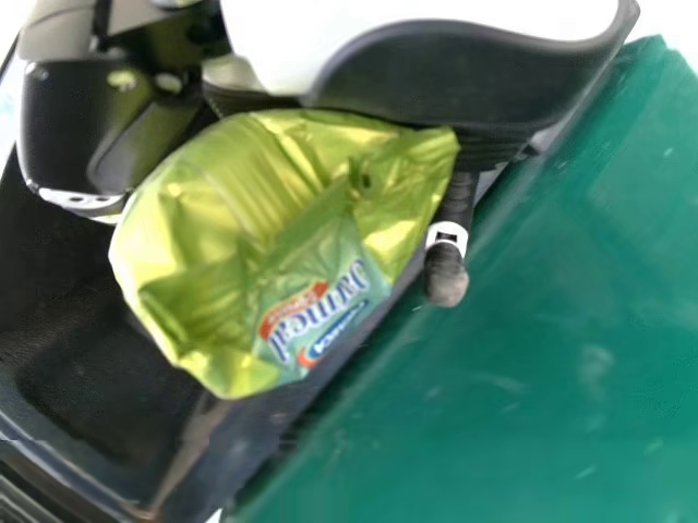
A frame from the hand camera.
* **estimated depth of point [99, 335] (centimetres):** 36.5
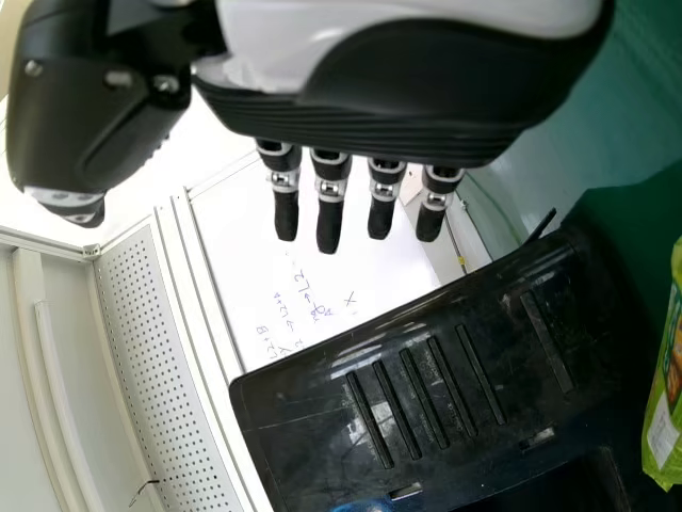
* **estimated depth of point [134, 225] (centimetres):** 96.8
